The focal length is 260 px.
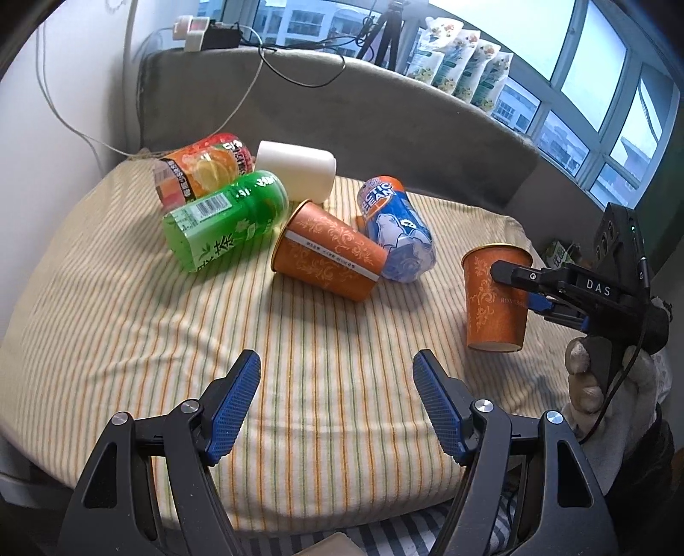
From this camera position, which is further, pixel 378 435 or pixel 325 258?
pixel 325 258

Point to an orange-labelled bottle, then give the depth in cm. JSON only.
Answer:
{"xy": [200, 171], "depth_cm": 21.8}

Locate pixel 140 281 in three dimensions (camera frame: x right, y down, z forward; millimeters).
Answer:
(-182, -3, 193)

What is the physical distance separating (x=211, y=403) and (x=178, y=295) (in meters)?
0.16

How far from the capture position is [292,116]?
37.0cm

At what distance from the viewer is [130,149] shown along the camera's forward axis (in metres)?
0.35

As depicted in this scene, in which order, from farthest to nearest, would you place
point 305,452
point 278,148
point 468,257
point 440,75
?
point 440,75 → point 278,148 → point 468,257 → point 305,452

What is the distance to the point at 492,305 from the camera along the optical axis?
0.18 meters

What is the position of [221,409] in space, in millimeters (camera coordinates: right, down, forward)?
(-38, 40, 73)

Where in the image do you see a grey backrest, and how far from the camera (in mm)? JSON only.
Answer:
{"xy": [342, 107], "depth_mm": 366}

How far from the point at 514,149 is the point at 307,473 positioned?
643mm

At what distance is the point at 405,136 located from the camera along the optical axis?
0.41m

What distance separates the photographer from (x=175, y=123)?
34.0 centimetres

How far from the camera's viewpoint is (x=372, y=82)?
0.34 metres

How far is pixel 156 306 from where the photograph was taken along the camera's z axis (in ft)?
0.60

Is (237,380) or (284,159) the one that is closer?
(237,380)

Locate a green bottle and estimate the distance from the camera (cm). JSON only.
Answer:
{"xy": [222, 220], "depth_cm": 20.2}

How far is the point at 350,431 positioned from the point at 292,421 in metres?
0.04

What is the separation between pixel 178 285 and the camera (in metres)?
0.20

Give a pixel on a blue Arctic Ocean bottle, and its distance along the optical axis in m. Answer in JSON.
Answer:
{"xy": [396, 226], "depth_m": 0.243}

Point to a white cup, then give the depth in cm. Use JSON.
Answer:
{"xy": [295, 169], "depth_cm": 28.0}

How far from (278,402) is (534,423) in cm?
15.3

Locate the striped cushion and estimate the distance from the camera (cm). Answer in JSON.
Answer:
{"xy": [299, 341], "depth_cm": 20.2}
